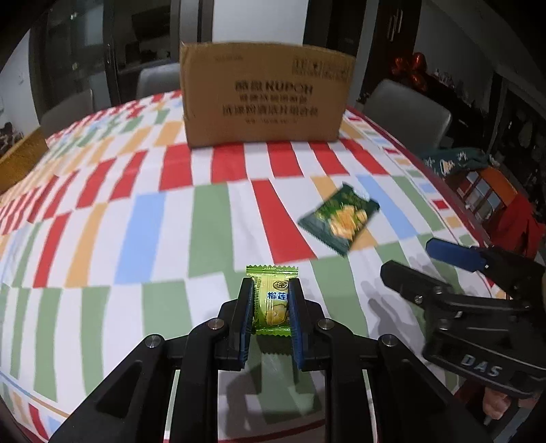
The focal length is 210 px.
Question: I need to know which is nearer the camera, the spot at [306, 246] or the spot at [255, 98].
Answer: The spot at [306, 246]

Question: I need to know which is nearer the camera, the spot at [325, 130] or the spot at [222, 332].
Answer: The spot at [222, 332]

Question: I need to know which is nearer the camera, the spot at [186, 250] or the spot at [126, 151].
Answer: The spot at [186, 250]

Question: Is the spot at [153, 100] at less than 75 cm from the camera?
Answer: Yes

